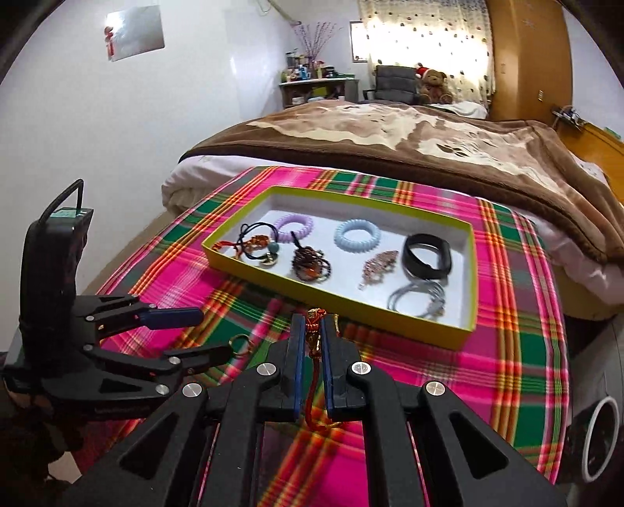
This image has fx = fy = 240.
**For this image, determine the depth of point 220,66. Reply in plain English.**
The distance between the lens and point 220,66 is 129.6 centimeters.

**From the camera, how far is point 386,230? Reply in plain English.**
Measured from the camera, point 386,230 is 28.4 centimeters away.

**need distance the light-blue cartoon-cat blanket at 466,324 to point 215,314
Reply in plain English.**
I'd need a view that shows the light-blue cartoon-cat blanket, and this one doesn't.

